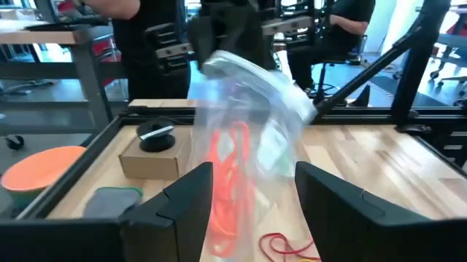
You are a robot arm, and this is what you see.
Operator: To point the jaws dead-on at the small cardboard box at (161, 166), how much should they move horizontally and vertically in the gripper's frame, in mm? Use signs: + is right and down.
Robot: [-143, 145]
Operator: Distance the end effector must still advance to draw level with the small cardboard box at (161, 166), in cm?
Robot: 28.1
